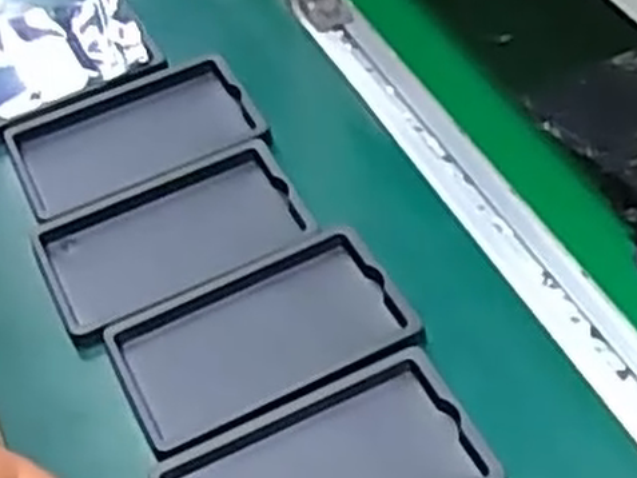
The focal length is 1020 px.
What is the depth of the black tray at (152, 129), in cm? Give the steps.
Edge pixels: (20, 180), (245, 93)
Physical size ~ 16.1 cm
Size in the image = sqrt((245 - 20)**2 + (180 - 93)**2) = 241 px
Depth = focal length * physical size / size in the image = 1020 * 16.1 / 241 = 68.1 cm
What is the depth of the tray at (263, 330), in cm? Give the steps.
Edge pixels: (129, 396), (388, 278)
Physical size ~ 16.0 cm
Size in the image = sqrt((388 - 129)**2 + (396 - 278)**2) = 285 px
Depth = focal length * physical size / size in the image = 1020 * 16.0 / 285 = 57.3 cm
